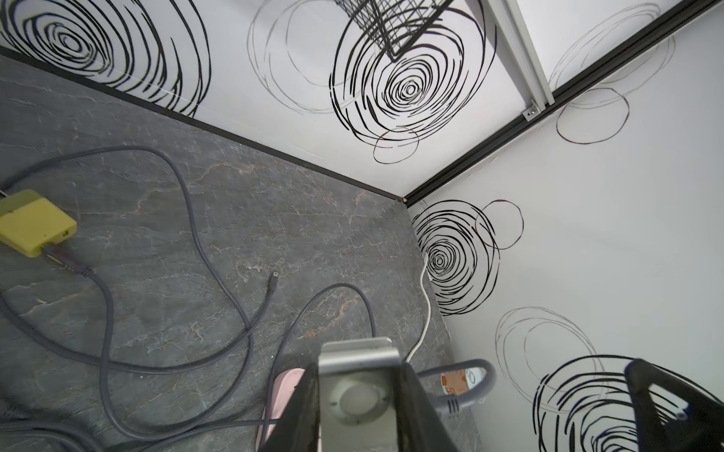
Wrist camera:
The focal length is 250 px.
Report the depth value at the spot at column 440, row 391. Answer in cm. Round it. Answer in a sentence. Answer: Looking through the camera, the spot at column 440, row 391 is about 54 cm away.
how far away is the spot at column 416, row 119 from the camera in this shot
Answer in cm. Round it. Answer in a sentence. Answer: The spot at column 416, row 119 appears at a camera distance of 58 cm.
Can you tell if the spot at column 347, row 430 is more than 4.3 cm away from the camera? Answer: Yep
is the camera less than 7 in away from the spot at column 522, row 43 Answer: Nope
